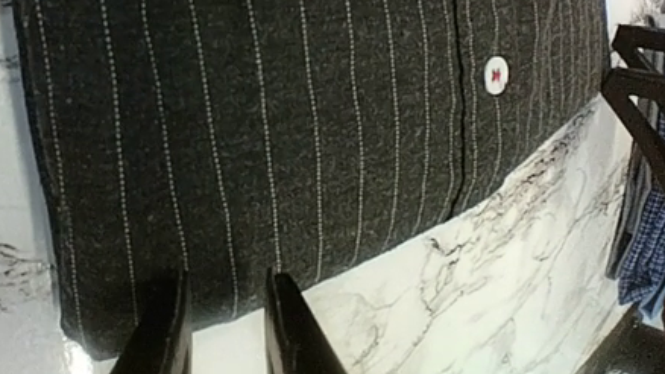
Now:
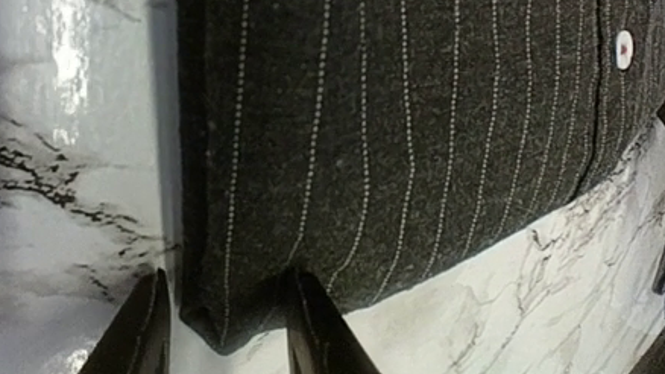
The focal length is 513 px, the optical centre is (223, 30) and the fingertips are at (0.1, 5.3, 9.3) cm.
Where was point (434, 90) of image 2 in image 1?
[244, 146]
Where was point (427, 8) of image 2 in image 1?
[229, 75]
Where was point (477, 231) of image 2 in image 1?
[326, 262]
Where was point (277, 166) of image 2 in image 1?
[96, 227]
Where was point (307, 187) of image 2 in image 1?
[127, 241]
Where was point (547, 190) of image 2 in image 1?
[407, 218]
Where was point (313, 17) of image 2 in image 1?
[103, 106]
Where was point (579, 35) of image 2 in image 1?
[424, 74]
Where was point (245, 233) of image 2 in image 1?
[83, 278]
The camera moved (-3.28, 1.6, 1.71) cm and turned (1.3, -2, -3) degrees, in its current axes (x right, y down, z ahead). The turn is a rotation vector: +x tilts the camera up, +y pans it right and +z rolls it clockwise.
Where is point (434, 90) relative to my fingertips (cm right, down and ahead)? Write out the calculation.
In image 1: (244, 146)
Lens distortion: noticeable, but triangulation still works here
With the camera's turn undone = (244, 146) rotated by (-1.3, 2, 3) degrees = (256, 160)
Parallax in x = 256 − 434 = -178 px
Pixels from centre = 256 − 223 = 33 px
Depth = (focal length × move right − pixels from centre × move ahead) ÷ parallax = (513 × (-3.28) − 33 × 1.71) ÷ (-178) = (-1682.64 − 56.43) ÷ (-178) = -1739.07 ÷ (-178) = 9.8 cm
Right of the camera ≈ 4.3 cm
Down from the camera ≈ 1.2 cm
Offset = (right, down, depth) − fingertips = (4.3, 1.2, 9.8) − (0.1, 5.3, 9.3) = (4.2, -4.1, 0.5) cm
Between the fingers? no
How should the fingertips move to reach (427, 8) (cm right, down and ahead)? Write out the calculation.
In image 1: (229, 75)
Lens distortion: small
With the camera's turn undone = (229, 75) rotated by (-1.3, 2, 3) degrees = (244, 88)
Parallax in x = 244 − 427 = -183 px
Pixels from centre = 244 − 223 = 21 px
Depth = (focal length × move right − pixels from centre × move ahead) ÷ parallax = (513 × (-3.28) − 21 × 1.71) ÷ (-183) = (-1682.64 − 35.91) ÷ (-183) = -1718.55 ÷ (-183) = 9.4 cm
Right of the camera ≈ 3.9 cm
Down from the camera ≈ -0.4 cm
Offset = (right, down, depth) − fingertips = (3.9, -0.4, 9.4) − (0.1, 5.3, 9.3) = (3.8, -5.7, 0.1) cm
Between the fingers? no
